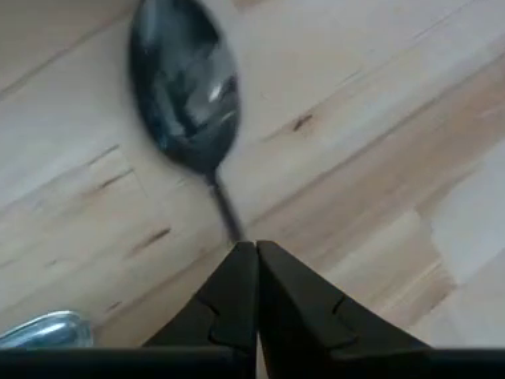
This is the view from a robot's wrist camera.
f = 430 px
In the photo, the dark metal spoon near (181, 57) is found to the left of the gripper.
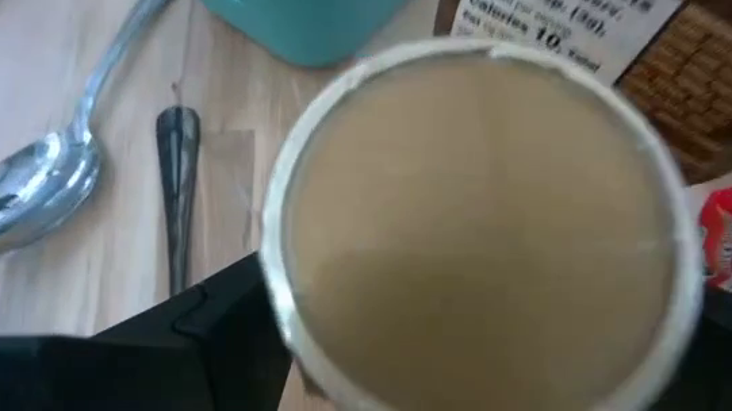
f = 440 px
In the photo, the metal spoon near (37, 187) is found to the left of the gripper.
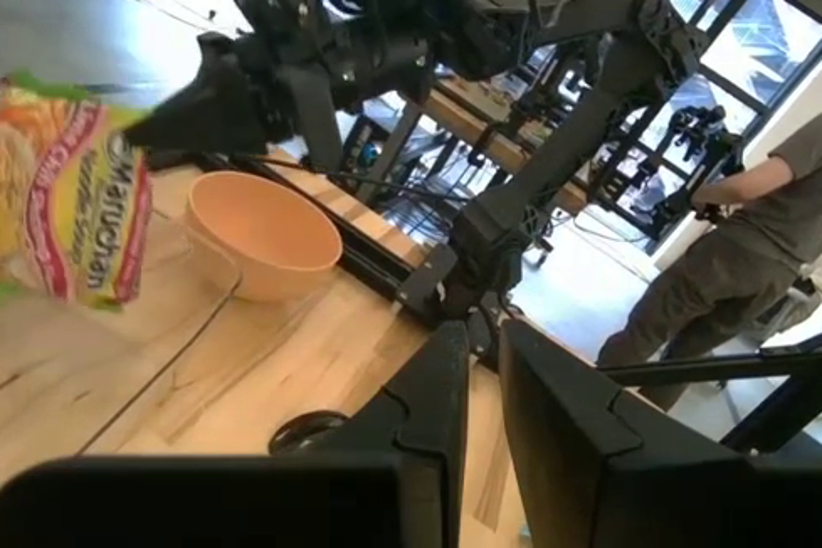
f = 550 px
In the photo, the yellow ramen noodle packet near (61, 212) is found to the left of the gripper.
